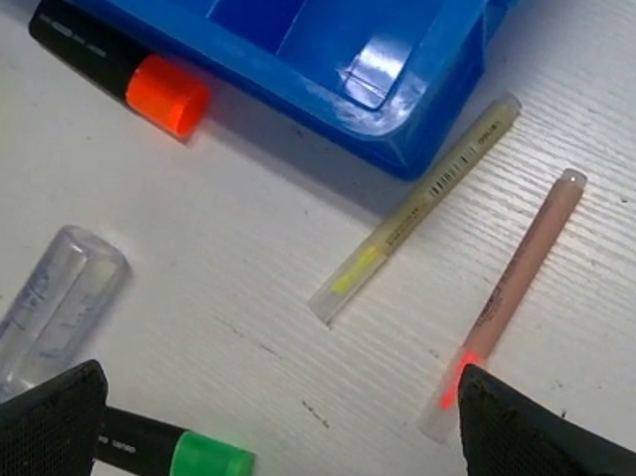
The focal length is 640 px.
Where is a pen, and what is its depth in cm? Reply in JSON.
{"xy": [562, 199], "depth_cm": 24.5}
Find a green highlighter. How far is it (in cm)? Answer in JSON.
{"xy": [178, 459], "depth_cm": 28.0}
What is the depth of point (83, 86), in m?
0.316
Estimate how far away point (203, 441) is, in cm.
28.1
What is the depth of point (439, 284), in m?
0.264
